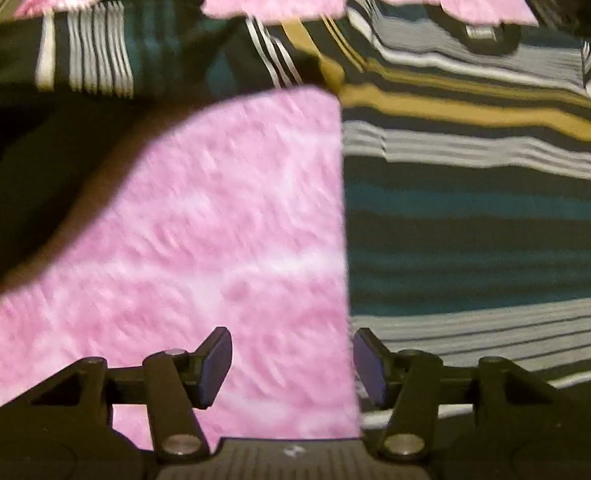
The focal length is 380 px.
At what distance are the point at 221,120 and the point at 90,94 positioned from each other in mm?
155

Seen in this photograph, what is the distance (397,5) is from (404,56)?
0.13m

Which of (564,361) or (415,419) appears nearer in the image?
(415,419)

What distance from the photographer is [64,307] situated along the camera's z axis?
1.125 feet

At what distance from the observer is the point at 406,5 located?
503 mm

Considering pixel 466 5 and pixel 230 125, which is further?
pixel 466 5

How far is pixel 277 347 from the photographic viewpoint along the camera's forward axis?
0.32m

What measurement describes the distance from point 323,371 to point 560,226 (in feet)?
1.03

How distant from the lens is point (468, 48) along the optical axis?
0.47 metres

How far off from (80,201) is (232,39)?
0.27m

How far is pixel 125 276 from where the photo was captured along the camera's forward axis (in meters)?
0.35

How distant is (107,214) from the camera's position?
0.38 metres

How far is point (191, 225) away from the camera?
1.224ft

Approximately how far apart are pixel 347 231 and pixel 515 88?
0.35m

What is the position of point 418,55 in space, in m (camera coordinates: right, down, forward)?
(0.168, -0.256, 0.462)

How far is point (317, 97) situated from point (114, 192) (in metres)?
0.26

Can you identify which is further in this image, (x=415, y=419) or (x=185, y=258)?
(x=185, y=258)

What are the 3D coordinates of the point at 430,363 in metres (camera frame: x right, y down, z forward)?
(0.036, 0.033, 0.095)

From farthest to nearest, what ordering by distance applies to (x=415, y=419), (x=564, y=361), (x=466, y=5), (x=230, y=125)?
(x=466, y=5)
(x=230, y=125)
(x=564, y=361)
(x=415, y=419)

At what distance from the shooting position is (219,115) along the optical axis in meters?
0.42

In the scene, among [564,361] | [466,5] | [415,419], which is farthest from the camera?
[466,5]

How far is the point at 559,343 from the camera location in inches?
12.30

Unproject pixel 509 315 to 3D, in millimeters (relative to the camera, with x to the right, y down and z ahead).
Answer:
(210, 72, 327)
